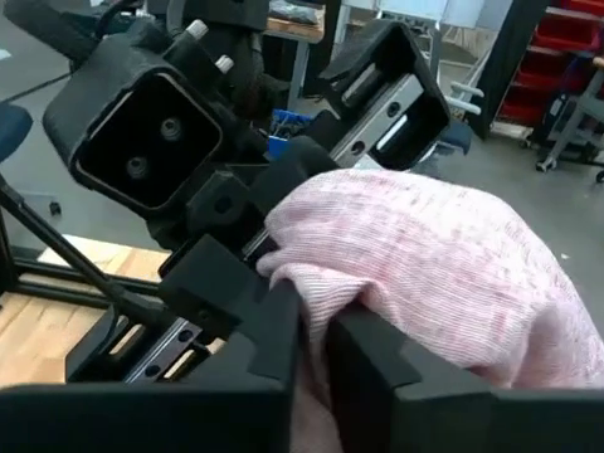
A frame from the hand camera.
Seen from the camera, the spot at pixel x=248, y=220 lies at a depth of 157 mm.
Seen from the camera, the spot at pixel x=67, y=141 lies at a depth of 135 mm.
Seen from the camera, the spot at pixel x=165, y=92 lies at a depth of 140 mm.
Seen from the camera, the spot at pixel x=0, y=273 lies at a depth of 670 mm.
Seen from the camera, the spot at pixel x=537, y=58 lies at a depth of 3943 mm.
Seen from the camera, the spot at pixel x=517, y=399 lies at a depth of 36 mm.
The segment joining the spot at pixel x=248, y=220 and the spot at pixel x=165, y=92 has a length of 55 mm.
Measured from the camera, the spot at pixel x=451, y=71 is 4412 mm away.
